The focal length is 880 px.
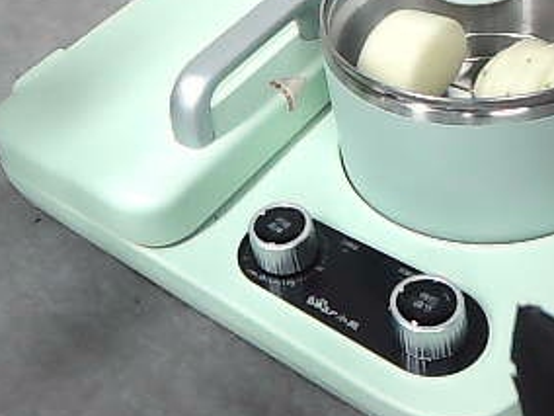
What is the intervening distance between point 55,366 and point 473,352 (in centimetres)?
23.6

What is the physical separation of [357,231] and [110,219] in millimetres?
134

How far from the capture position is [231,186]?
48.6 cm

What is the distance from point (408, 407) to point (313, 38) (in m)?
0.22

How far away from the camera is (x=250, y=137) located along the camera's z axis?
489 millimetres

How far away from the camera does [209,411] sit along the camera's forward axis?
1.537 ft

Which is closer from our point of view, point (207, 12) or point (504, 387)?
point (504, 387)

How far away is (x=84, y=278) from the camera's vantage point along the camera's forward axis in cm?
54.7

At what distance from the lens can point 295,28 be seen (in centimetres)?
50.8

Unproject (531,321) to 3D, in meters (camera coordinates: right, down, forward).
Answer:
(0.034, 0.015, 0.122)

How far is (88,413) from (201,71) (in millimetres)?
194

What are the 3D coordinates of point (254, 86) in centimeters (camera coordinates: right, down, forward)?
(-1.2, -6.8, 49.3)

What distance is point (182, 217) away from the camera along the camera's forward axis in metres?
0.47

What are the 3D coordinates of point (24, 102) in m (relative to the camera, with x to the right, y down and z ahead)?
(-0.157, -0.065, 0.535)

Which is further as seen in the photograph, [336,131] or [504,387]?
[336,131]

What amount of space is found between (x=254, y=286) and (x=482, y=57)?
0.556 feet

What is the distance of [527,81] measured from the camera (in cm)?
42.4

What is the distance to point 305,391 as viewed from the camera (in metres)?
0.47

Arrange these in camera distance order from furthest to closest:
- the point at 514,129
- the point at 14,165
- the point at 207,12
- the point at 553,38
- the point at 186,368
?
the point at 207,12 → the point at 14,165 → the point at 186,368 → the point at 553,38 → the point at 514,129

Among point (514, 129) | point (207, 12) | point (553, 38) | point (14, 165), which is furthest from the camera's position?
point (207, 12)

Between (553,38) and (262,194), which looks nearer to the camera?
(553,38)

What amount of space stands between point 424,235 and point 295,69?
126mm

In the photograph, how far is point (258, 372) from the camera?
1.574 ft
